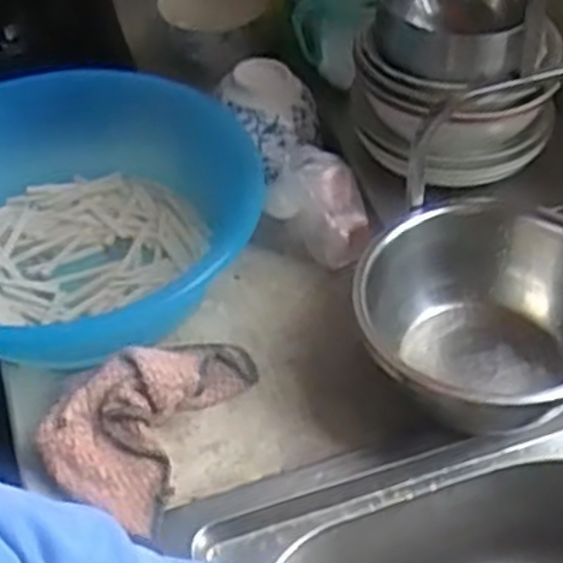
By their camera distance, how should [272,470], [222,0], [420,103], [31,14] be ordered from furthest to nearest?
[31,14]
[222,0]
[420,103]
[272,470]

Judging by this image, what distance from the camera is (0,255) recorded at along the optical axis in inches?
30.80

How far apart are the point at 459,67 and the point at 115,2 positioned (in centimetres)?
55.0

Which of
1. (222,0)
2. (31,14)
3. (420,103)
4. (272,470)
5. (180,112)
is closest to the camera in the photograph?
(272,470)

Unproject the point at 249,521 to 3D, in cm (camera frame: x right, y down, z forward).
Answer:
(-2.3, 16.9, 61.4)

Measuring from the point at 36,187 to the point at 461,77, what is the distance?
0.39 meters

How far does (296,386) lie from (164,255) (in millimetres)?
172

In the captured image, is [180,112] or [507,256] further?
[180,112]

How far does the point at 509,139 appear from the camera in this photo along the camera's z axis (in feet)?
2.50

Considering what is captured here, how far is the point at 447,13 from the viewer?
0.78m

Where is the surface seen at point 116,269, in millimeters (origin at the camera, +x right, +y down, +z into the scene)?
(-136, -8, 759)

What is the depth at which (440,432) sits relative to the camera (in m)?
0.66

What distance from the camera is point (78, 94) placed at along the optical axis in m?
0.82

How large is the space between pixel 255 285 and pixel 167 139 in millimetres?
163

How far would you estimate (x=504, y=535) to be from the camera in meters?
0.72

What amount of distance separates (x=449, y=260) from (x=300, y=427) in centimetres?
17.9

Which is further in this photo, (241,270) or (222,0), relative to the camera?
(222,0)

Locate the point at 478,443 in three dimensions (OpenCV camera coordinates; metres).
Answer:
(0.149, 0.122, 0.650)

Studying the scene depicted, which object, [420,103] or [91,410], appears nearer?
[91,410]

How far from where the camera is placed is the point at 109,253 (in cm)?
77.9

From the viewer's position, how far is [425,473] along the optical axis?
25.24 inches

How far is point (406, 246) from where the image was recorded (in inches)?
27.44

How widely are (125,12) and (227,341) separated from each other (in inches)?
22.39
